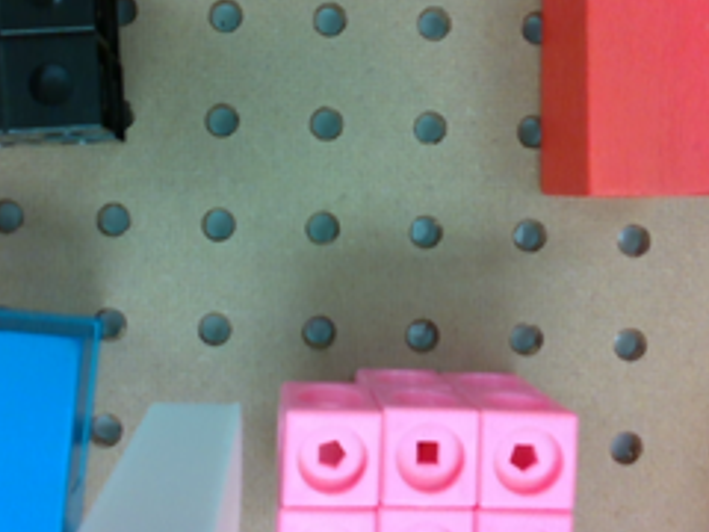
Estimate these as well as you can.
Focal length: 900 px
Find the true width of the pink block at 332,421. Answer in centimeters. Format: JSON
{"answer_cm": 2}
What's the depth to the pink block at 332,421? Answer in centimeters. Format: JSON
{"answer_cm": 18}
